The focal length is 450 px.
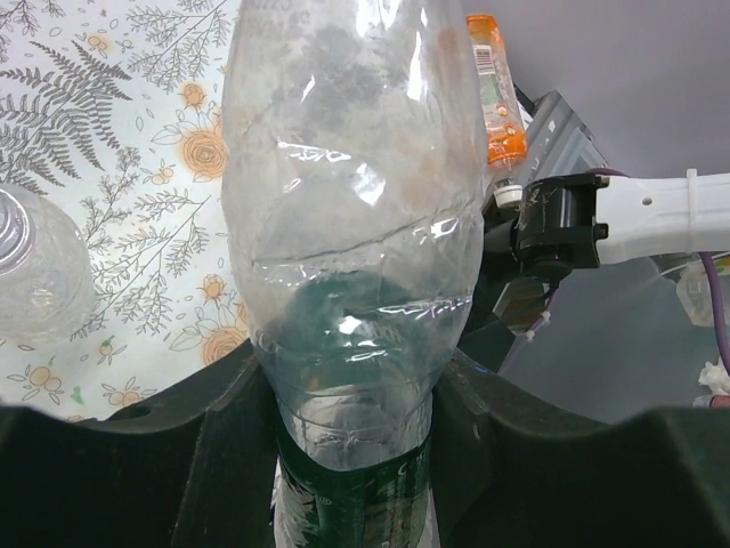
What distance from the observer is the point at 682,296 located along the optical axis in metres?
0.674

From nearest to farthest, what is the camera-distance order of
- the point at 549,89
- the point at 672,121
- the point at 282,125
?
the point at 282,125 < the point at 672,121 < the point at 549,89

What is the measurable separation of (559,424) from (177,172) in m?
0.371

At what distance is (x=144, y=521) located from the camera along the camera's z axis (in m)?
0.053

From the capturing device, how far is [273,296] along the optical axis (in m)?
0.089

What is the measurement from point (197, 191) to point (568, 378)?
46.6cm

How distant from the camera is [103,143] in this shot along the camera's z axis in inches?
13.82

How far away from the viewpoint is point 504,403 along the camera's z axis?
0.266ft

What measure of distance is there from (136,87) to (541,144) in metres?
0.488

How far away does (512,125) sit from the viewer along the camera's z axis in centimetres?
48.8

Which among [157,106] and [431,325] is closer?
[431,325]

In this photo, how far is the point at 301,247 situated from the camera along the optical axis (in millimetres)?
86

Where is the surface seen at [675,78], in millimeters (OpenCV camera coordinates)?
(387, -242, 534)

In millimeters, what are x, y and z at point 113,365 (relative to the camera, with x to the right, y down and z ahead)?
(-178, 64, 326)

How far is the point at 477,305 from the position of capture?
0.489 metres

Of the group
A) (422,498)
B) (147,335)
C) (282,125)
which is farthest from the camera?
(147,335)

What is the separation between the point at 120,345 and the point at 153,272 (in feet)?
0.198

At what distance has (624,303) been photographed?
0.615 meters

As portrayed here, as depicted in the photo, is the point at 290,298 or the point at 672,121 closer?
the point at 290,298

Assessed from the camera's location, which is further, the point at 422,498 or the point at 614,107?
the point at 614,107

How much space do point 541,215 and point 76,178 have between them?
382 millimetres

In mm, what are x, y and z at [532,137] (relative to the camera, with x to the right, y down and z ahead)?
(234, -186, 591)

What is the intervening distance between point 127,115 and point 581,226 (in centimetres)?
38.7
